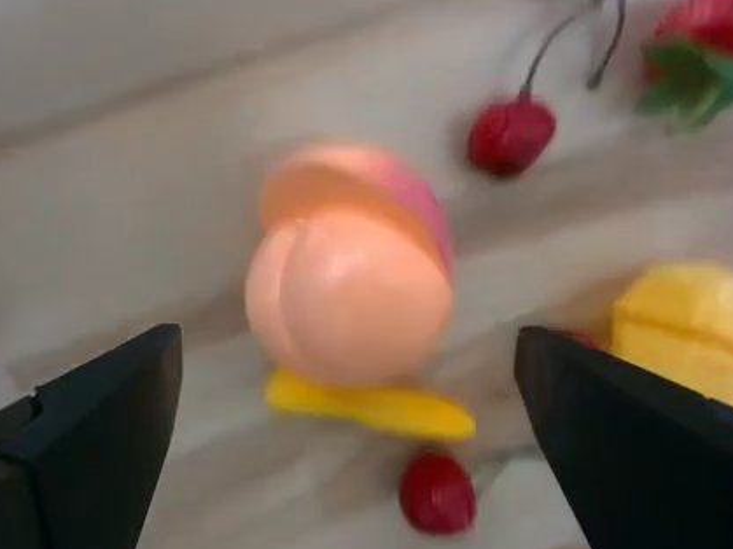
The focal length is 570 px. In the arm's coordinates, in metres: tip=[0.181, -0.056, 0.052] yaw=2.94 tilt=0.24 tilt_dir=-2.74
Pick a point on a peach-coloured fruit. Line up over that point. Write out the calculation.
Peach-coloured fruit: at (349, 280)
Going straight down, the gripper lands at: (330, 319)
Offset right in the picture ≈ 0.004 m
Offset up in the picture ≈ 0.009 m
Picture right, in the arm's axes = (cos(yaw), sin(yaw)) = (cos(2.94), sin(2.94)) = (-0.980, 0.200)
Picture up, in the arm's axes = (-sin(yaw), cos(yaw)) = (-0.200, -0.980)
Move = offset right * picture right + offset up * picture up = 0.004 * (-0.980, 0.200) + 0.009 * (-0.200, -0.980) = (-0.006, -0.008) m
Goal = tip + move = (0.181, -0.056) + (-0.006, -0.008) = (0.175, -0.064) m
Length of the move = sqrt((-0.006)^2 + (-0.008)^2) = 0.010 m
Lined up before moving (within 0.02 m)? 0.010 < 0.02, so yes
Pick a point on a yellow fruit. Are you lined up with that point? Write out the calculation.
Yellow fruit: at (712, 334)
Going straight down, the gripper lands at: (330, 319)
Offset right in the picture ≈ 0.100 m
Offset up in the picture ≈ -0.010 m
Picture right, in the arm's axes = (cos(yaw), sin(yaw)) = (cos(2.94), sin(2.94)) = (-0.980, 0.200)
Picture up, in the arm's axes = (-sin(yaw), cos(yaw)) = (-0.200, -0.980)
Move = offset right * picture right + offset up * picture up = 0.100 * (-0.980, 0.200) + (-0.010) * (-0.200, -0.980) = (-0.096, 0.030) m
Goal = tip + move = (0.181, -0.056) + (-0.096, 0.030) = (0.085, -0.026) m
Length of the move = sqrt((-0.096)^2 + 0.030^2) = 0.101 m
Lined up (within 0.02 m)? 0.101 >= 0.02, so no
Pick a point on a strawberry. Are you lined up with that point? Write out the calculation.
Strawberry: at (719, 39)
Going straight down, the gripper lands at: (330, 319)
Offset right in the picture ≈ 0.105 m
Offset up in the picture ≈ 0.064 m
Picture right, in the arm's axes = (cos(yaw), sin(yaw)) = (cos(2.94), sin(2.94)) = (-0.980, 0.200)
Picture up, in the arm's axes = (-sin(yaw), cos(yaw)) = (-0.200, -0.980)
Move = offset right * picture right + offset up * picture up = 0.105 * (-0.980, 0.200) + 0.064 * (-0.200, -0.980) = (-0.116, -0.042) m
Goal = tip + move = (0.181, -0.056) + (-0.116, -0.042) = (0.065, -0.098) m
Length of the move = sqrt((-0.116)^2 + (-0.042)^2) = 0.123 m
Lined up (within 0.02 m)? 0.123 >= 0.02, so no
